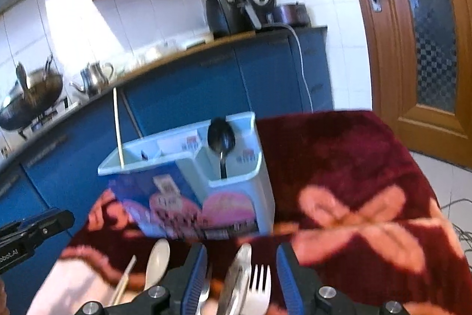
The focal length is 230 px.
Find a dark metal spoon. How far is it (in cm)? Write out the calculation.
Location: (221, 144)
Opposite edges: (213, 151), (235, 142)
Apparent size = √((235 − 213)² + (151 − 142)²) = 24 px
Actual size ≈ 2.5 cm
Depth = focal length × actual size ÷ apparent size = 230 × 2.5 ÷ 24 = 24.0 cm
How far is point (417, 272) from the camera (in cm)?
15.1
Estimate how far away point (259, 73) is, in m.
0.916
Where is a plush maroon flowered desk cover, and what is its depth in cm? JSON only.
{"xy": [359, 171], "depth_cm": 28.2}
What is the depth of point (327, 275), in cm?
18.6
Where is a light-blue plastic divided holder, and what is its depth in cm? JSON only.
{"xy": [199, 178], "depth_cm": 20.3}
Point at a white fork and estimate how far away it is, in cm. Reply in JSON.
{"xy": [255, 302], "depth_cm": 18.3}
